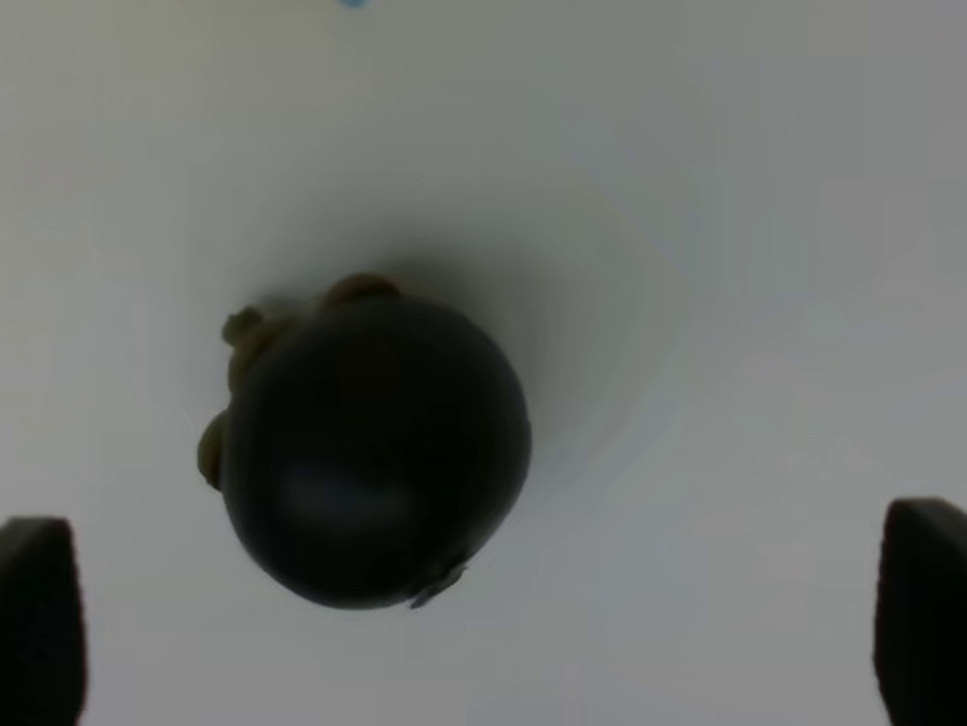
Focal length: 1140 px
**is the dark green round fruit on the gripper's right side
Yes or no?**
no

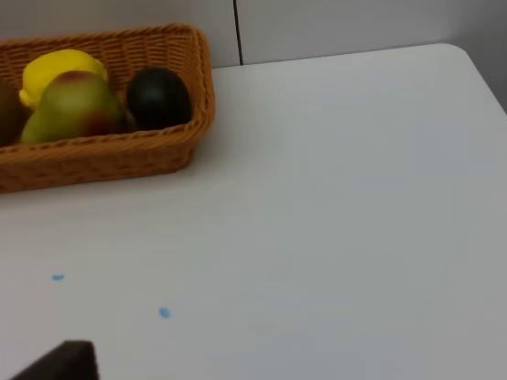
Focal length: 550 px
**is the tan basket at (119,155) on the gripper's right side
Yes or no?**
no

